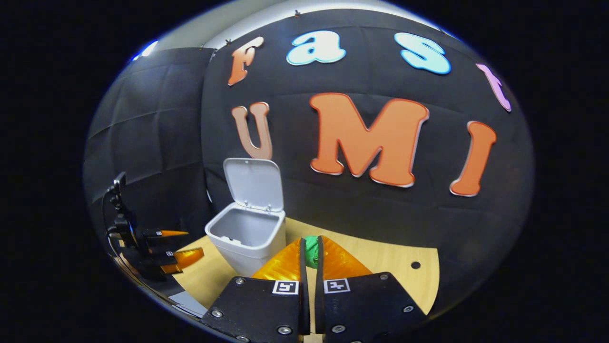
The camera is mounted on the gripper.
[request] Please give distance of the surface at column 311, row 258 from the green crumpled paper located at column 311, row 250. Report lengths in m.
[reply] 0.009 m
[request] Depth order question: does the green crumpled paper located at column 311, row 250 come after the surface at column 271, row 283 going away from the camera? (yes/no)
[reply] yes
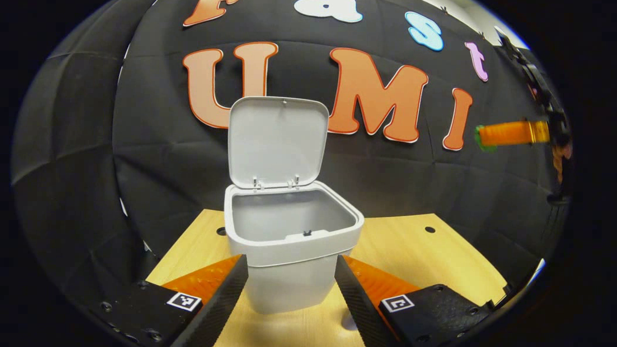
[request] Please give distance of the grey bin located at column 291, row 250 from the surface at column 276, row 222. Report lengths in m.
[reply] 0.241 m
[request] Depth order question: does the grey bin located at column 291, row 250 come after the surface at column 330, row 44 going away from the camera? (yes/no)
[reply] no
